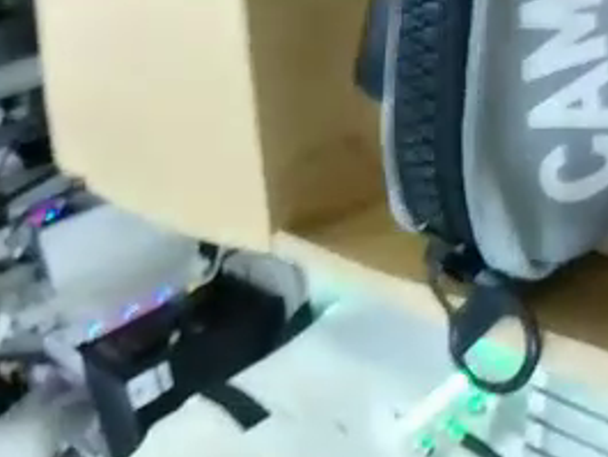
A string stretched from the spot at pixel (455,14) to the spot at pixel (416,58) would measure 0.8in.
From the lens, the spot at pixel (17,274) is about 85.6in away.
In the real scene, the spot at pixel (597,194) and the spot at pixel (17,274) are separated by 81.7in, point to point.
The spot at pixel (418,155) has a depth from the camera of 10.7in.
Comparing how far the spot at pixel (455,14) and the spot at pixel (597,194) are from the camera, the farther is the spot at pixel (597,194).
